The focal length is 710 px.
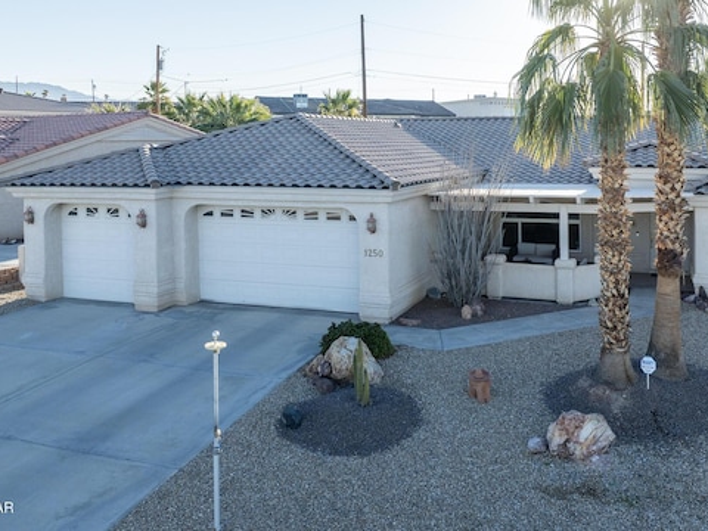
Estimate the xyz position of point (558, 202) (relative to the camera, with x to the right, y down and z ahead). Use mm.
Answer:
(5241, -1609, 17862)

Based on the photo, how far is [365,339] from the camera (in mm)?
13224

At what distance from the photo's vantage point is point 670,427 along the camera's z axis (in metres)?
9.98

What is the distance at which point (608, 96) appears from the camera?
9885 mm

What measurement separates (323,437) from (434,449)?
1603mm

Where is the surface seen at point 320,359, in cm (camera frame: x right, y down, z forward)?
(-58, 166, 1259)

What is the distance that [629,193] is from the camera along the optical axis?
18130 millimetres

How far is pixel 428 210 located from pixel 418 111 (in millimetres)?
56906

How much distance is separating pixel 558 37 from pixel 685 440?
644 cm

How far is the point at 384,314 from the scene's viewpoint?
16222mm

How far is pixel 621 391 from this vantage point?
10859 millimetres

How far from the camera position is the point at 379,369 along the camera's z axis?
40.4 feet

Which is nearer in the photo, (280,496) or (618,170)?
(280,496)

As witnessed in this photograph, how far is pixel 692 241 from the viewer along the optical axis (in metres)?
20.3

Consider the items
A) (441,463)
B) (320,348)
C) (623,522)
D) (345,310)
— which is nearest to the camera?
(623,522)

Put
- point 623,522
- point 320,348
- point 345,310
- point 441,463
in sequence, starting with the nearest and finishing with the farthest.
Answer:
point 623,522 → point 441,463 → point 320,348 → point 345,310

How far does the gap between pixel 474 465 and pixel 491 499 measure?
868 millimetres

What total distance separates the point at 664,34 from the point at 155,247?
1223 cm

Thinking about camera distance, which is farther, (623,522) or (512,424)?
(512,424)

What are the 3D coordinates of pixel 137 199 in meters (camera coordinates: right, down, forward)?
(-5.26, -1.60, 17.65)

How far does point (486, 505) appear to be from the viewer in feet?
27.0

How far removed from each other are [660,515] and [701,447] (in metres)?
2.09

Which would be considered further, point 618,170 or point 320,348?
point 320,348
